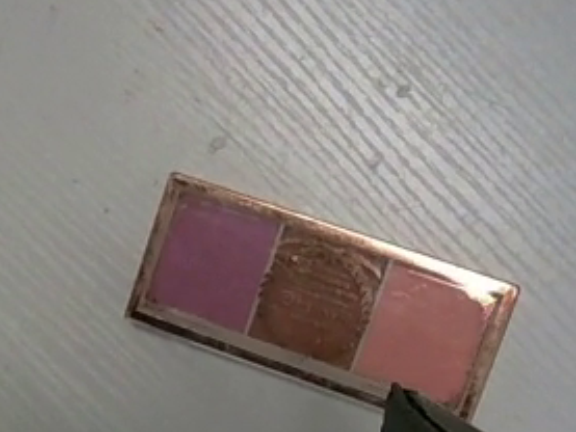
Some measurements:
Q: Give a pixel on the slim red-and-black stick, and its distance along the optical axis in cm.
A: Not visible
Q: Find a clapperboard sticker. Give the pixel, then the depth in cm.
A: Not found
Q: Guess how far the pink three-pan palette at pixel <323, 308> is from the lens. Answer in cm. Leave out the unit.
A: 24.1
